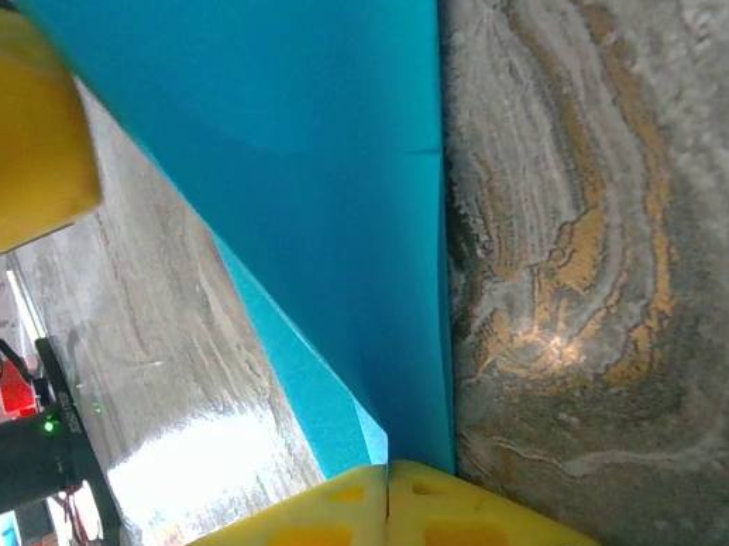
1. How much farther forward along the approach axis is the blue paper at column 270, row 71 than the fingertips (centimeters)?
about 1.4 centimeters
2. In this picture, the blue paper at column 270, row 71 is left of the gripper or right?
left
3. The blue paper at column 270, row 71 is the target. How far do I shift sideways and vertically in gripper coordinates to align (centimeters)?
left 1.7 centimeters, up 6.6 centimeters
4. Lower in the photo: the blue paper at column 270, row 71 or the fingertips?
the fingertips
